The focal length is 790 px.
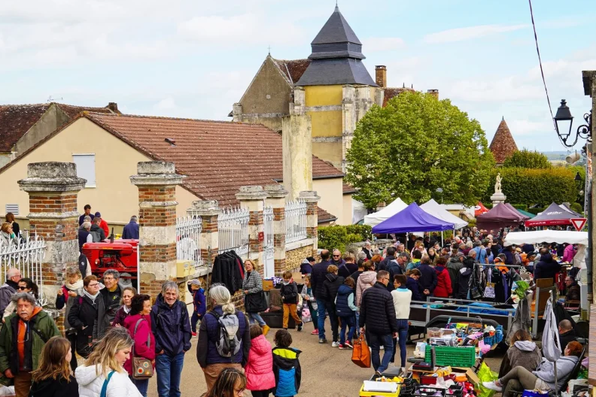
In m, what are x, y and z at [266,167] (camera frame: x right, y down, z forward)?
(-1.16, -1.16, 29.50)

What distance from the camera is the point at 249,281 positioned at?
541 inches

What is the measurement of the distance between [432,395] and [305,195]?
14.8 meters

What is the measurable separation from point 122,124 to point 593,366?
19969 mm

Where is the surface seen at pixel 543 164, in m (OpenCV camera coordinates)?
(20.57, -2.87, 65.99)

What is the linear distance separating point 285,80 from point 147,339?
5457 centimetres

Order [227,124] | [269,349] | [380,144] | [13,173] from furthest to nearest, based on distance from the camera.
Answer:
[380,144]
[227,124]
[13,173]
[269,349]

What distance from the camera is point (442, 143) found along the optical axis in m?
44.6

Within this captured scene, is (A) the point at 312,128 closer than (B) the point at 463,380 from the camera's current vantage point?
No

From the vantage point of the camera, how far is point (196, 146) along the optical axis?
1073 inches

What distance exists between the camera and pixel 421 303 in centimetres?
1451

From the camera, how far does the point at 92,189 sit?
2489cm

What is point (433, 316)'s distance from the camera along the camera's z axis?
14.0 m

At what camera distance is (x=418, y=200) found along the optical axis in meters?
44.1

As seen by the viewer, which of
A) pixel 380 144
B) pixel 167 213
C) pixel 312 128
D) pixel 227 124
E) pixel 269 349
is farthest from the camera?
pixel 312 128

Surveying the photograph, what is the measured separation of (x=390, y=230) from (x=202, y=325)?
1236 cm

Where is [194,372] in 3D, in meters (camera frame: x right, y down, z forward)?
(-1.60, 2.69, 12.17)

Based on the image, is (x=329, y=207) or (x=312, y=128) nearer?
(x=329, y=207)

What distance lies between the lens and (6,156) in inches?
1832

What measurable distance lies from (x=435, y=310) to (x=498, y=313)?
1090 mm

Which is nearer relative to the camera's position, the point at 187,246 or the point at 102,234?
the point at 187,246

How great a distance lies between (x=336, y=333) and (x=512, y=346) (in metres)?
4.12

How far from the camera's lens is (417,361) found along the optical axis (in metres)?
10.3
